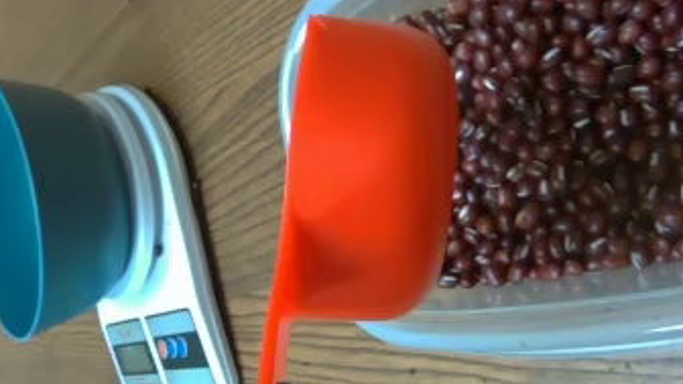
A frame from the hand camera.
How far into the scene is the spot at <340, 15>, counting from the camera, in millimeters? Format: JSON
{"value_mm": 208}
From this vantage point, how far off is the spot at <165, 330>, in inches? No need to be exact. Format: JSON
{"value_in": 17}
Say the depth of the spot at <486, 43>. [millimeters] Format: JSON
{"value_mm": 208}
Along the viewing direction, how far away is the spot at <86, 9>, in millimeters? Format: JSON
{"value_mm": 508}
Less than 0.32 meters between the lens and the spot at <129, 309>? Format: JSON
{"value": false}
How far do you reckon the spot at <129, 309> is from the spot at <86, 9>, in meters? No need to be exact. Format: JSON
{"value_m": 0.24}
